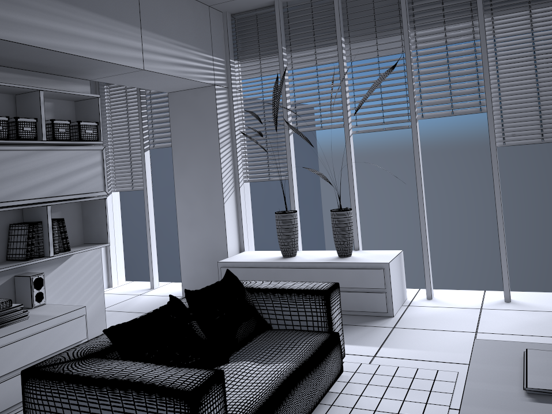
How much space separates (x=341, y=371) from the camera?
310cm

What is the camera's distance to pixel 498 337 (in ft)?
12.1

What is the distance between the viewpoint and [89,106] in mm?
4214

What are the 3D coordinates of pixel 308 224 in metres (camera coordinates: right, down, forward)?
(1.10, 0.56, 17.39)

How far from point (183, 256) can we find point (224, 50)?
7.44ft

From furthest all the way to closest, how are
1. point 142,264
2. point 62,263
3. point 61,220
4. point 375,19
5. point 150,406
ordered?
point 142,264, point 375,19, point 62,263, point 61,220, point 150,406

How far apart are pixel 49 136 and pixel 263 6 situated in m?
2.71

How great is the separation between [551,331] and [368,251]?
168cm

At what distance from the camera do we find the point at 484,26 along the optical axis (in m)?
4.28

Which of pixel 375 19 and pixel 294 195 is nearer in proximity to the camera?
pixel 375 19

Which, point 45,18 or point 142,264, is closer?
point 45,18

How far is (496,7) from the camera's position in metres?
4.33

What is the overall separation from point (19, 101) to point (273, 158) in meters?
2.53

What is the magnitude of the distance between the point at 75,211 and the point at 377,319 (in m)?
2.66

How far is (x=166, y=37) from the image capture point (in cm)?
447

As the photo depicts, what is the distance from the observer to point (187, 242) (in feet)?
18.1

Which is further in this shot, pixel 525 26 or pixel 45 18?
pixel 525 26

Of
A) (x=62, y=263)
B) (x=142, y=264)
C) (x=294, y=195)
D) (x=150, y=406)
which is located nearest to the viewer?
(x=150, y=406)

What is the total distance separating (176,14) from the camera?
15.1 ft

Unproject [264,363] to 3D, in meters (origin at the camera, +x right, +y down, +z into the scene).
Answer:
(-0.06, 0.81, 2.76)

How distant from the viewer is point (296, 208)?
528cm

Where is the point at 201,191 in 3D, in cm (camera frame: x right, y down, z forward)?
(-79, -16, 539)

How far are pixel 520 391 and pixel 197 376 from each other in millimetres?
1231
